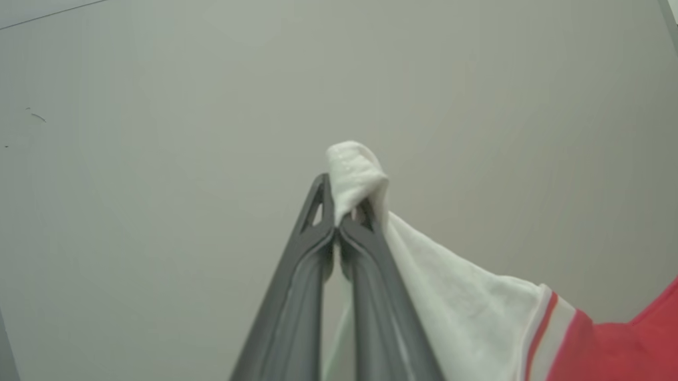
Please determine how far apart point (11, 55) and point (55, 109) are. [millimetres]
109 millimetres.

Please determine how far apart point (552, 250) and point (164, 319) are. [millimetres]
575 millimetres.

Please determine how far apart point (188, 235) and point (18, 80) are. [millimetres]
334 millimetres.

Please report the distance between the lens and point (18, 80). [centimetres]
41.8 centimetres.

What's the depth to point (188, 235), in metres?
0.458 metres.

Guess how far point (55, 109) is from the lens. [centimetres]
42.5 centimetres.

